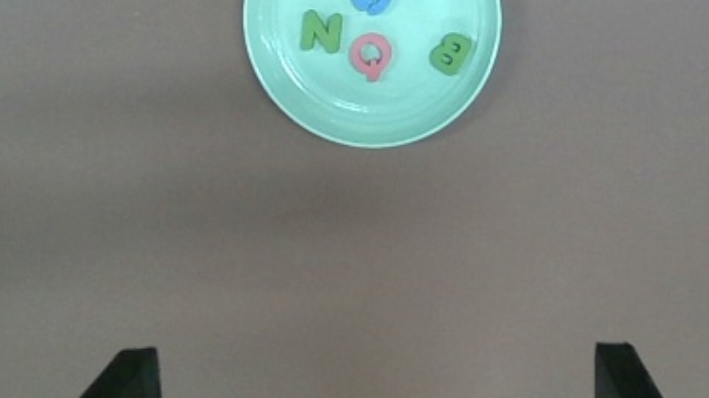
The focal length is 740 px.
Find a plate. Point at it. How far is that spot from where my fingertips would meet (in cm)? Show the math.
Where the fingertips would meet: pixel (377, 358), depth ≈ 16.4 cm
Plate: pixel (373, 6), depth ≈ 58.4 cm
Ahead = object depth - fingertip depth = 58.4 - 16.4 = 42.0 cm
Right of the fingertips ≈ -3.1 cm
Down from the fingertips ≈ -12.6 cm
Distance = sqrt(ahead^2 + right^2 + down^2) = sqrt(42.0^2 + (-3.1)^2 + (-12.6)^2) = 44.0 cm
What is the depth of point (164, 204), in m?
0.617
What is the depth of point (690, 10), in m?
0.587
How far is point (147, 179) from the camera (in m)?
0.614
